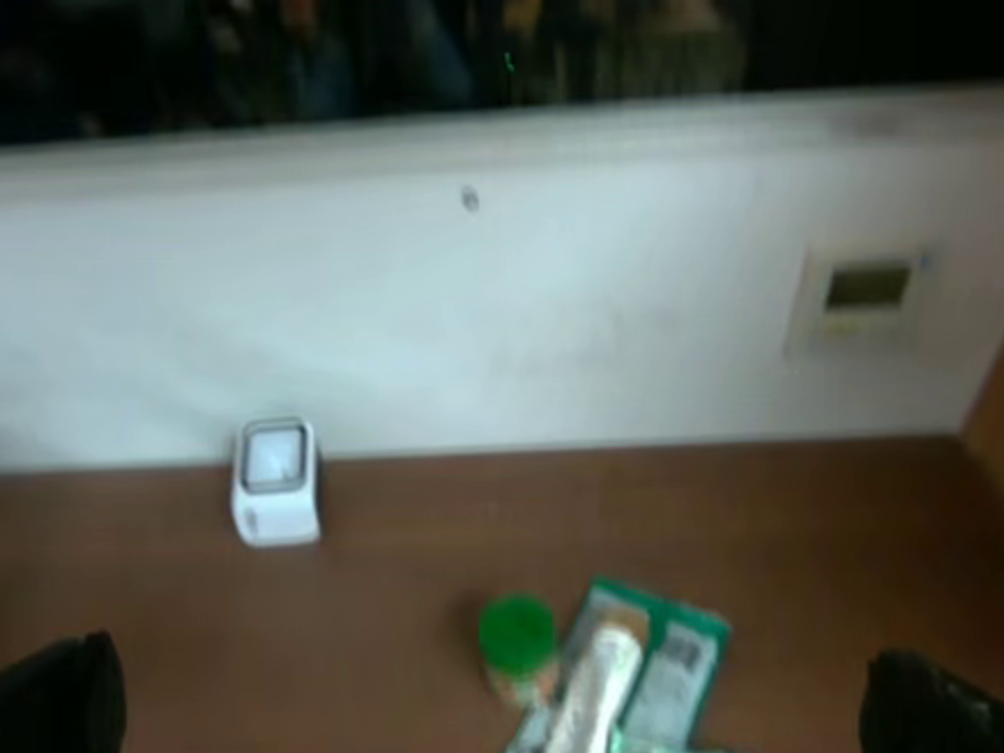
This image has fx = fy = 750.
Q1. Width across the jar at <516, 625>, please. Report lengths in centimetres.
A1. 6.2

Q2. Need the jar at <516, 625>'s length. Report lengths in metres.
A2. 0.099

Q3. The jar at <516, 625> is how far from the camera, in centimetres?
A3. 64.2

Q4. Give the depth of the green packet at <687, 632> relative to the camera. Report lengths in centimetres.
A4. 70.9

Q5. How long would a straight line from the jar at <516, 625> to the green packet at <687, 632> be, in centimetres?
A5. 18.1

